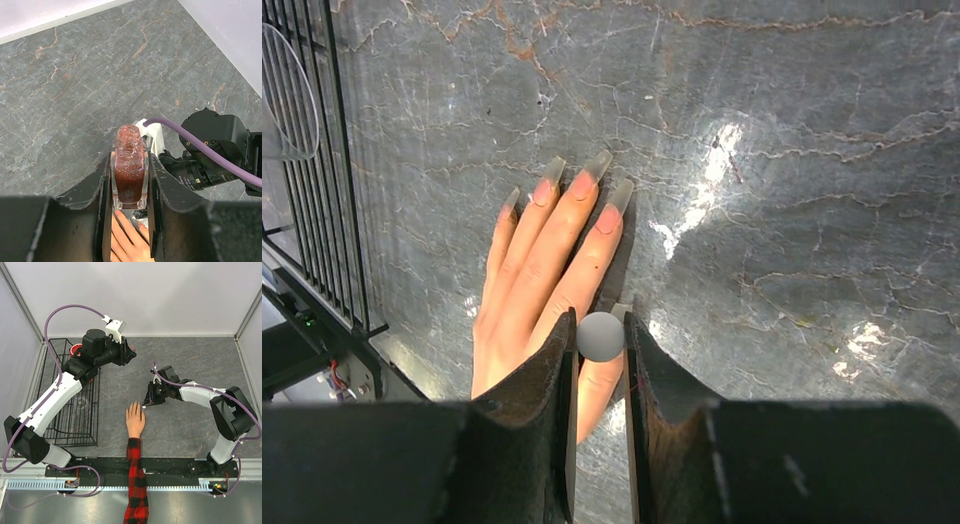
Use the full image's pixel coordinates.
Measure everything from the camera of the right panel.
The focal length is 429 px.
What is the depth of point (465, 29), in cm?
18.9
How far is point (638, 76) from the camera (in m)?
0.150
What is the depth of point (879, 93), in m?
0.112
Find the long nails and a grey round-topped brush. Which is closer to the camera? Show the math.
Long nails: at (589, 168), depth: about 16.9 cm
Grey round-topped brush: at (601, 336), depth: about 13.0 cm
Depths: 13.0 < 16.9
Answer: grey round-topped brush
